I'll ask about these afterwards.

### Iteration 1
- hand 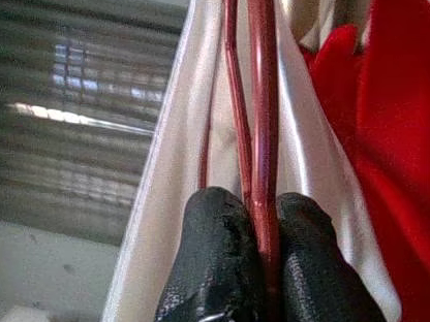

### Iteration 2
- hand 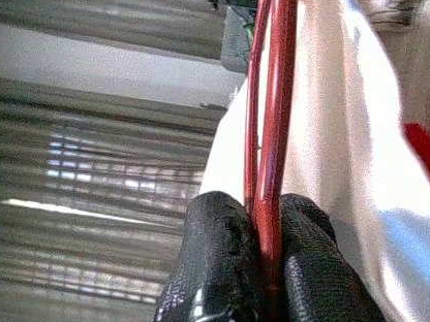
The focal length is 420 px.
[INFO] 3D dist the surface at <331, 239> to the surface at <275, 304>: 0.020 m
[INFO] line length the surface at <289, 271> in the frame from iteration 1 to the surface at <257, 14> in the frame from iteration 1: 0.047 m
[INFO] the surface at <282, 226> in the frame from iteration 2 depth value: 0.074 m
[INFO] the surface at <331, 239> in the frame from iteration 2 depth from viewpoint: 0.079 m
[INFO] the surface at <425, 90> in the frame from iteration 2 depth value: 0.166 m
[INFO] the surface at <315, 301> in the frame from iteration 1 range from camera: 0.061 m
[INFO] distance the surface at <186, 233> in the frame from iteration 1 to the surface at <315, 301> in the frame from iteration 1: 0.026 m
